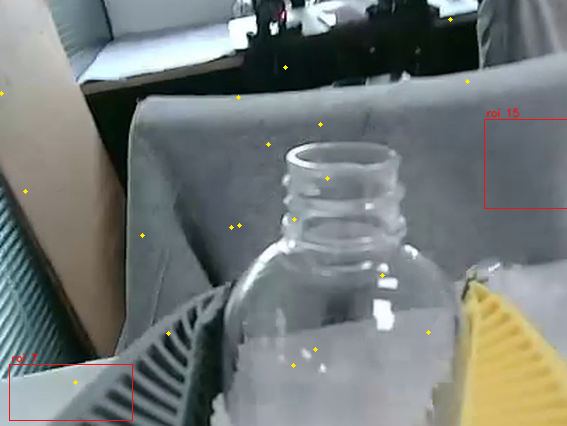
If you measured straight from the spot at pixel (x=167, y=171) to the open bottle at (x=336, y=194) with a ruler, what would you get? Around 17.8 inches.
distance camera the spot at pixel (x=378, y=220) About 4.1 inches.
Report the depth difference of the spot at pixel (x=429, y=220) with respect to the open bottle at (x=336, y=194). 17.2 inches farther.
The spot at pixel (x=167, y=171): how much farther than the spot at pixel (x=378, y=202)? by 17.2 inches
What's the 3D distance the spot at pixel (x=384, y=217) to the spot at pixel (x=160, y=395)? That's roughly 1.8 inches.
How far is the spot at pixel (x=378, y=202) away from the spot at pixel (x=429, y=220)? Looks like 17.7 inches.
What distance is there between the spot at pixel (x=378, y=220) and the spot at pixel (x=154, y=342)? Best guess: 1.6 inches.
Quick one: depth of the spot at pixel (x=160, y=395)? Roughly 3.7 inches.
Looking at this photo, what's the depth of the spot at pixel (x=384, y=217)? It's about 4.1 inches away.
